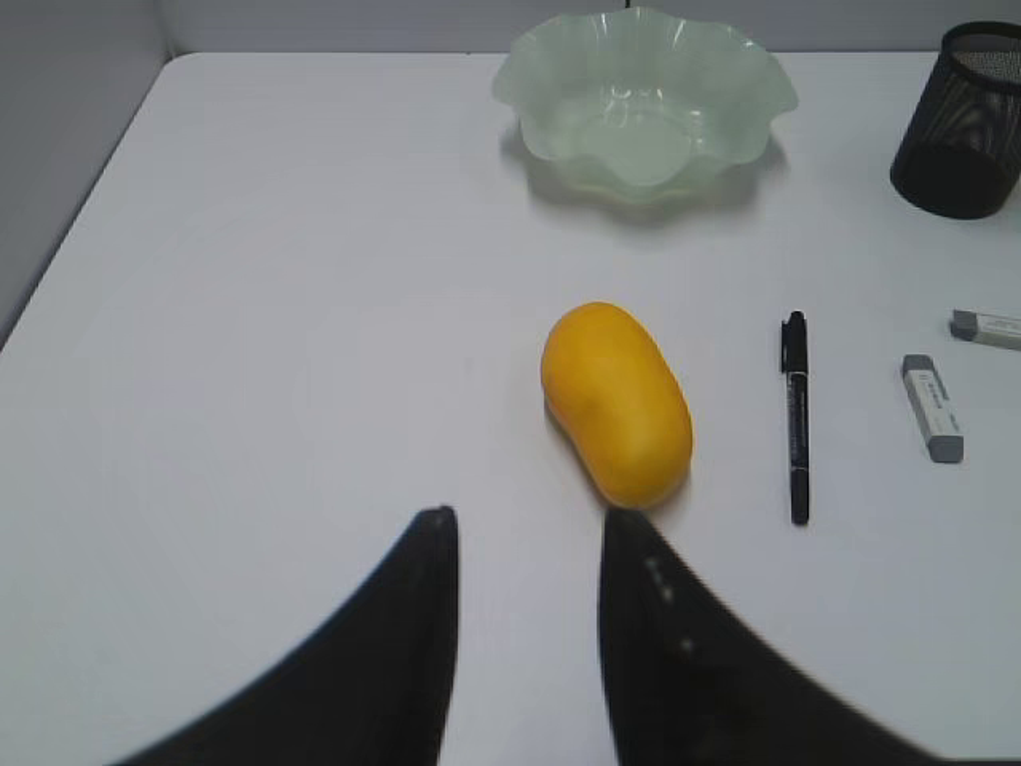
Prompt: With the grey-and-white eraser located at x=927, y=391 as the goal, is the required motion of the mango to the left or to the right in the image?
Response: right

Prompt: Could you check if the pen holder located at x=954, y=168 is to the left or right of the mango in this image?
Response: right

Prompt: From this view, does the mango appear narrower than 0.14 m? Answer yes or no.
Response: yes

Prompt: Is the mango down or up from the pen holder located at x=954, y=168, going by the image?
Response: down

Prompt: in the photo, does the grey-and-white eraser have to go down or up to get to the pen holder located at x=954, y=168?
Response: up

